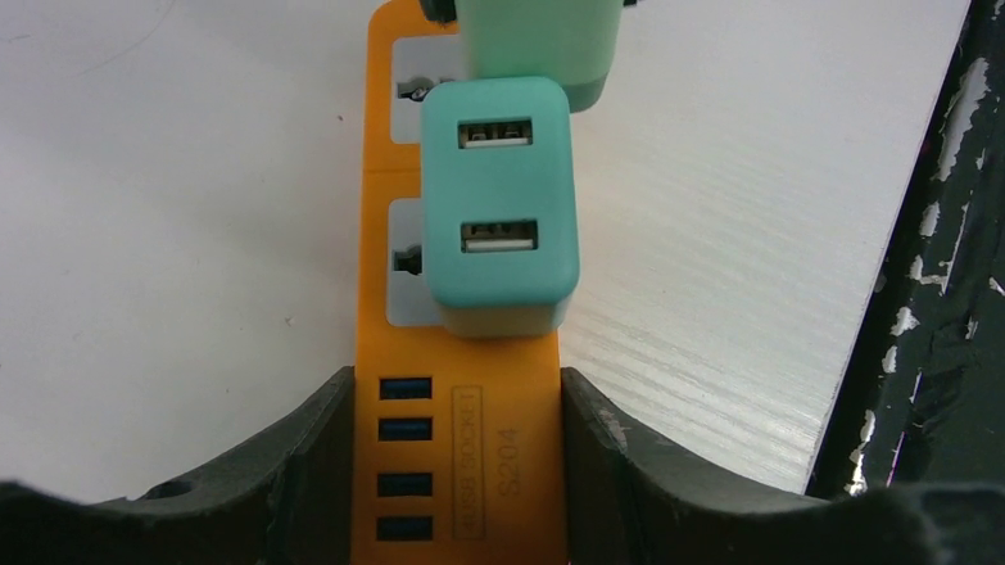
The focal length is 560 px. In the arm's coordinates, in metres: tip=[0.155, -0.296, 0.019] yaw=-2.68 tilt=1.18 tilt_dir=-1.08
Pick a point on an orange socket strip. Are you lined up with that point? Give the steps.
Orange socket strip: at (466, 545)
Where the gripper would land if lowered vertically: (462, 379)
Offset right in the picture ≈ 0.002 m
Offset up in the picture ≈ -0.040 m
Picture right, in the arm's axes = (cos(yaw), sin(yaw)) = (cos(-2.68), sin(-2.68)) = (-0.895, -0.445)
Picture up, in the arm's axes = (-sin(yaw), cos(yaw)) = (0.445, -0.895)
Move = offset right · picture right + offset up · picture up = 0.002 · (-0.895, -0.445) + (-0.040) · (0.445, -0.895) = (-0.020, 0.035) m
New position = tip + move = (0.155, -0.296) + (-0.020, 0.035) = (0.135, -0.261) m
Length of the move = √((-0.020)² + 0.035²) = 0.040 m
Lined up (within 0.02 m)? 0.040 ≥ 0.02, so no
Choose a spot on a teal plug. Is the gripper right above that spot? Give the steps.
Teal plug: at (499, 218)
Where the gripper would land if lowered vertically: (462, 379)
Offset right in the picture ≈ 0.012 m
Offset up in the picture ≈ 0.013 m
Picture right, in the arm's axes = (cos(yaw), sin(yaw)) = (cos(-2.68), sin(-2.68)) = (-0.895, -0.445)
Picture up, in the arm's axes = (-sin(yaw), cos(yaw)) = (0.445, -0.895)
Move = offset right · picture right + offset up · picture up = 0.012 · (-0.895, -0.445) + 0.013 · (0.445, -0.895) = (-0.005, -0.017) m
New position = tip + move = (0.155, -0.296) + (-0.005, -0.017) = (0.150, -0.313) m
Length of the move = √((-0.005)² + (-0.017)²) = 0.018 m
Lined up (within 0.02 m)? 0.018 < 0.02, so yes
